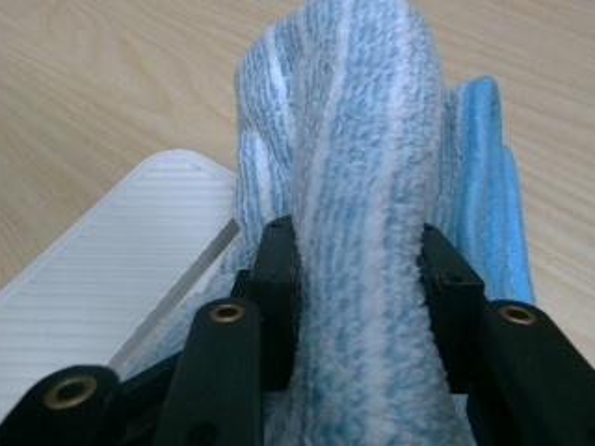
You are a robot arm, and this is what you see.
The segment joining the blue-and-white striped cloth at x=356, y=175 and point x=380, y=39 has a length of 0.033 m.
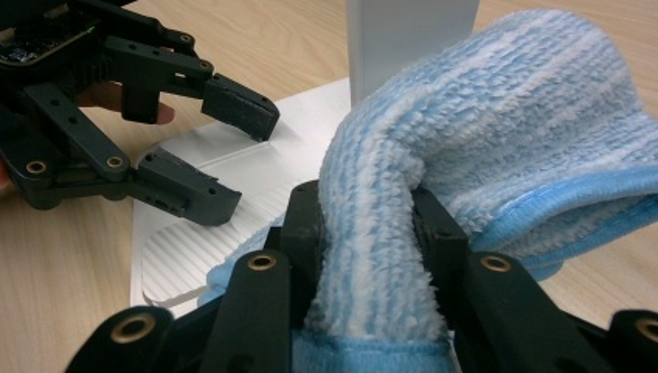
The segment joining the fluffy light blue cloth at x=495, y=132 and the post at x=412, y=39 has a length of 0.037 m.
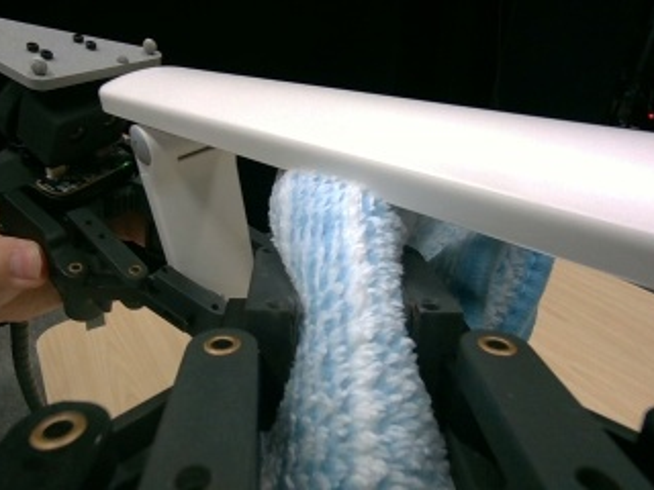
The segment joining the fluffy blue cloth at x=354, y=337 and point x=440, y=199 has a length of 0.028 m.
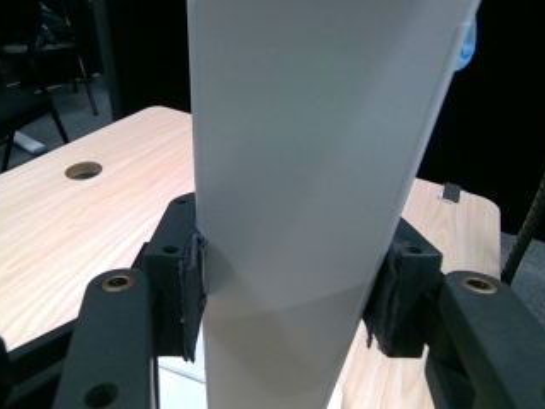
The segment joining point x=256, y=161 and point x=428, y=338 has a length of 0.051 m.
